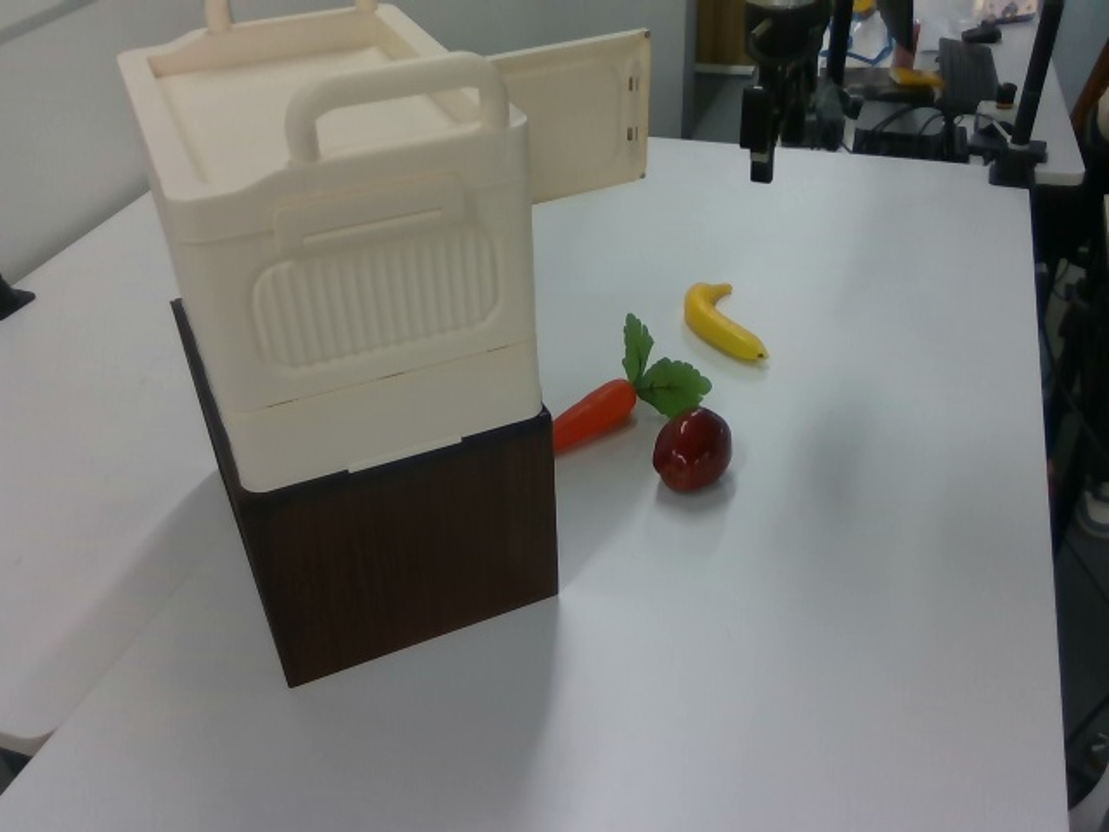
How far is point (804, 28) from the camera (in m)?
0.97
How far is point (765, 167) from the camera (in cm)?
104.2
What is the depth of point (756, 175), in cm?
105.3
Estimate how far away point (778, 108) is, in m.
1.03
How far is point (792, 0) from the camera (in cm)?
94.6
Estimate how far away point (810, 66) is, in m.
1.08
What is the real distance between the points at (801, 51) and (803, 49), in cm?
0.2
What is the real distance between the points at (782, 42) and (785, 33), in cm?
0.8
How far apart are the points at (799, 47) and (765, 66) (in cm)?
3.6
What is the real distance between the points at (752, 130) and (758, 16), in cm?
10.7
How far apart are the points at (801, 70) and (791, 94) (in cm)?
3.7
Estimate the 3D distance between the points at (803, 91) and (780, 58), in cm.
8.2
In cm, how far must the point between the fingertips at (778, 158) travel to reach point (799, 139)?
4.3
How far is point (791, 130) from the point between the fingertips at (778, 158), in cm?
4.4
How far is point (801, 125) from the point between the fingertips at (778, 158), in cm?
4.7
